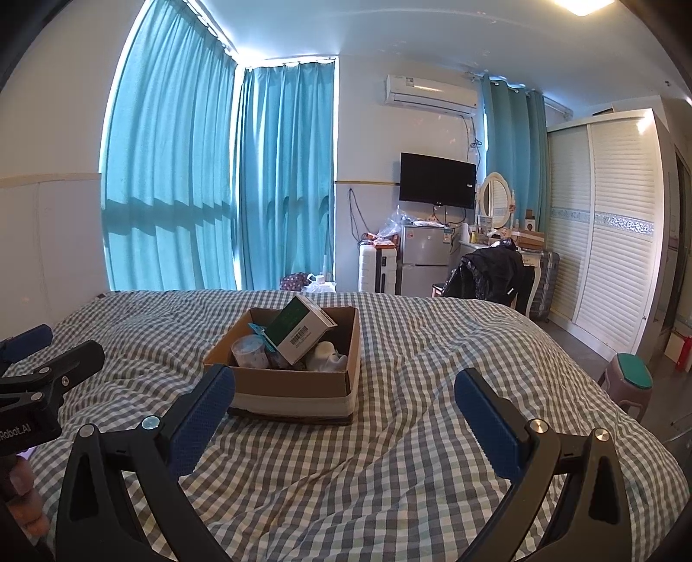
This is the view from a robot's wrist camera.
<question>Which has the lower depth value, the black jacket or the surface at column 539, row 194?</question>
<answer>black jacket</answer>
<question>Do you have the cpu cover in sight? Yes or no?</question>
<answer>No</answer>
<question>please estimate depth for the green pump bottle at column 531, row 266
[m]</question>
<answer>No green pump bottle visible</answer>
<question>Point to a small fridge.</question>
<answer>column 422, row 266</answer>
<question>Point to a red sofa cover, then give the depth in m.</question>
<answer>Not visible</answer>
